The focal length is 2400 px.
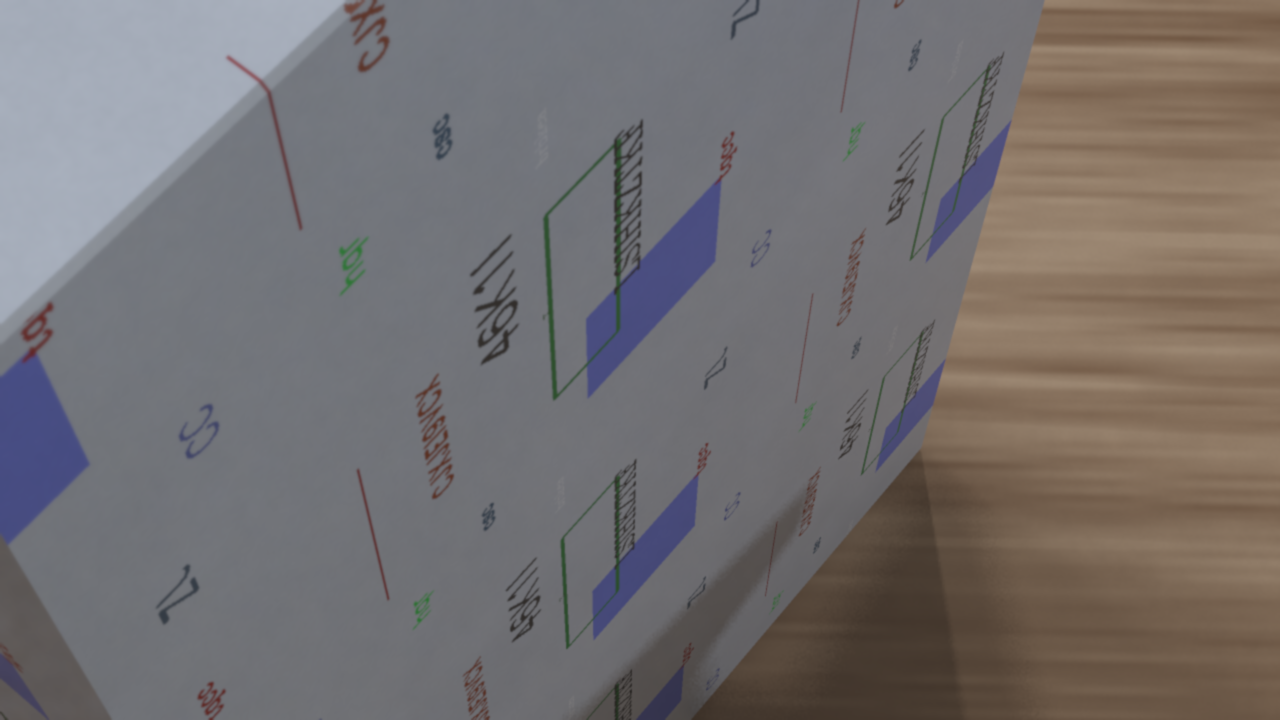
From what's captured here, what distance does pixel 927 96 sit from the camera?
1.143ft

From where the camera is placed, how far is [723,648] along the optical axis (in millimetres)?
475

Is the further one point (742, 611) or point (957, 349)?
point (957, 349)

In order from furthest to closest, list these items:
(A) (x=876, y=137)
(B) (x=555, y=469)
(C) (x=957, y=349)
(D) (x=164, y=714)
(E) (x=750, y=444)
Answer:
(C) (x=957, y=349)
(E) (x=750, y=444)
(A) (x=876, y=137)
(B) (x=555, y=469)
(D) (x=164, y=714)

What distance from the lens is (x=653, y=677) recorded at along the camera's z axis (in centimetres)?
43.7

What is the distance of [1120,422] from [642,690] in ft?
0.47

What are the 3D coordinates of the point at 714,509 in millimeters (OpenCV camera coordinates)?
(12, 25, 396)

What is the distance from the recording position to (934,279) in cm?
42.8

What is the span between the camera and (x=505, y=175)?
0.24 m

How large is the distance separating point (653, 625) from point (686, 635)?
0.093ft

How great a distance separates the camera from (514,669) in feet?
1.16

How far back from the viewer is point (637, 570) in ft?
1.24

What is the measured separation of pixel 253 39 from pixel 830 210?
16.5 centimetres

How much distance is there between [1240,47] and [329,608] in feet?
1.18

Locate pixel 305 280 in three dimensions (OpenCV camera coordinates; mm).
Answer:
(-30, -7, 214)

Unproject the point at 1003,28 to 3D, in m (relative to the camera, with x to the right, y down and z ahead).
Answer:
(0.055, -0.050, 0.361)

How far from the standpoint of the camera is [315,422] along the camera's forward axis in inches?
9.25

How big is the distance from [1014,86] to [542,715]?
0.13 meters

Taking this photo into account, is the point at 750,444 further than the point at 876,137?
Yes

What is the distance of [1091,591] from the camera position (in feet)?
1.66

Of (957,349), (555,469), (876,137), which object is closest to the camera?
(555,469)

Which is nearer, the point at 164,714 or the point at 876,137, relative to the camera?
the point at 164,714

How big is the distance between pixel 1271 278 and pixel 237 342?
0.38 metres
